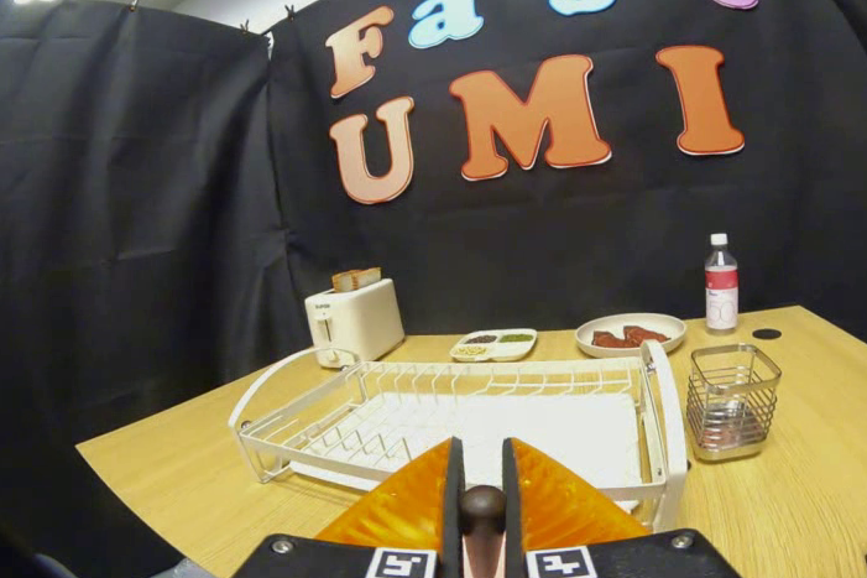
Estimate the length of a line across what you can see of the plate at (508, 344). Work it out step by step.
Real size ≈ 14.4 cm
Edges: (454, 346), (533, 344)
Size in the image = √((533 - 454)² + (346 - 344)²) = 79 px
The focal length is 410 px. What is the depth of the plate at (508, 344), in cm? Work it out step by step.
Distance from the camera = focal length × real size / size in the image = 410 × 14.4 / 79 = 74.7 cm
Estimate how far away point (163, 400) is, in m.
0.725
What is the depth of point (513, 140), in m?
0.856
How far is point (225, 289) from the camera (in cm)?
93.3
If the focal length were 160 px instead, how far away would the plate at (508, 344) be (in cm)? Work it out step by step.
Distance from the camera = focal length × real size / size in the image = 160 × 14.4 / 79 = 29.2 cm
